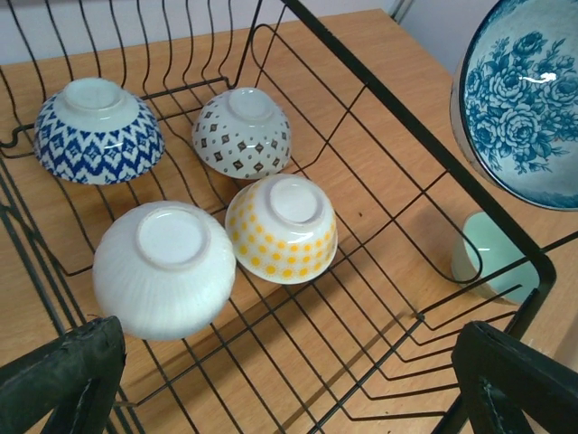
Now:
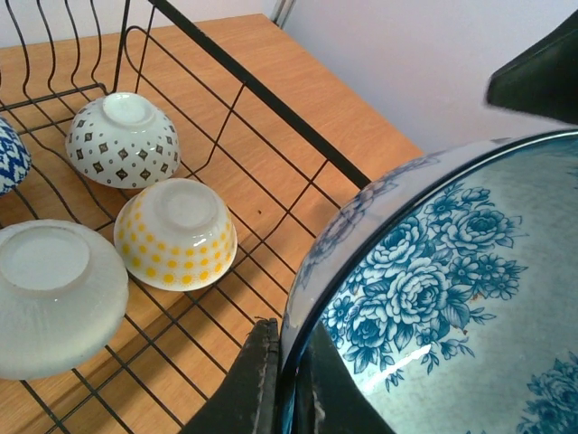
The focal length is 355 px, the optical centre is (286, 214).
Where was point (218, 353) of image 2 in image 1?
[307, 348]
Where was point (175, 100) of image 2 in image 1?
[290, 96]
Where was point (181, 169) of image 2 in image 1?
[290, 164]
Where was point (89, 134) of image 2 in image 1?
[215, 125]
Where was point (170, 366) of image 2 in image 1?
[263, 352]
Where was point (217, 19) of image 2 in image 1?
[335, 15]
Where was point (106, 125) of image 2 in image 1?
[229, 118]
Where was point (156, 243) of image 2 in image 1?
[264, 235]
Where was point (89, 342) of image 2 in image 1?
[199, 317]
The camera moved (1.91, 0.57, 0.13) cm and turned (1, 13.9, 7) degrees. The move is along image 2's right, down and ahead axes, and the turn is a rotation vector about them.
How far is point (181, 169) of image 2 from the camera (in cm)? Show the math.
Same point in image 1: (290, 164)
Lens distortion: small
With the camera's turn undone = (290, 164) rotated by (-1, -13.9, -7) degrees = (197, 174)
Shift in x = 197 − 181 = 16 px
Pixels from centre = 197 − 286 = -89 px
Depth = (focal length × move right − pixels from centre × move ahead) / shift = (355 × 1.91 − (-89) × 0.13) / 16 = (678.05 − (-11.57)) / 16 = 689.62 / 16 = 43.1 cm
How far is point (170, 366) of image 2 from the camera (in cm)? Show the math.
Same point in image 1: (263, 352)
Lens distortion: small
With the camera's turn undone = (263, 352) rotated by (-1, -13.9, -7) degrees = (192, 372)
Shift in x = 192 − 170 = 22 px
Pixels from centre = 192 − 286 = -94 px
Depth = (focal length × move right − pixels from centre × move ahead) / shift = (355 × 1.91 − (-94) × 0.13) / 22 = (678.05 − (-12.22)) / 22 = 690.27 / 22 = 31.4 cm
